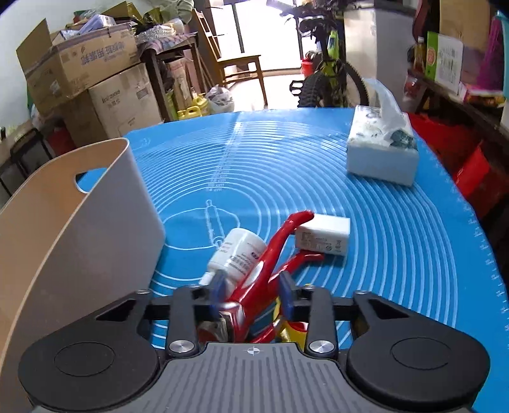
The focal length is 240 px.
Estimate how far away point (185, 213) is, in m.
0.278
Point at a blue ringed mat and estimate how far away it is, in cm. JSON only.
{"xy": [286, 165], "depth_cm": 31.4}
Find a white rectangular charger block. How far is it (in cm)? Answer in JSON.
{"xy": [323, 235], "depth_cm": 18.9}
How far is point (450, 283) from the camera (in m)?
0.159
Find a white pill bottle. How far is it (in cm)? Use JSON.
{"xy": [239, 251], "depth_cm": 18.2}
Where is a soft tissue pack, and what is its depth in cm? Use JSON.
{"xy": [382, 152], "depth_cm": 23.8}
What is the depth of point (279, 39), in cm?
224.7
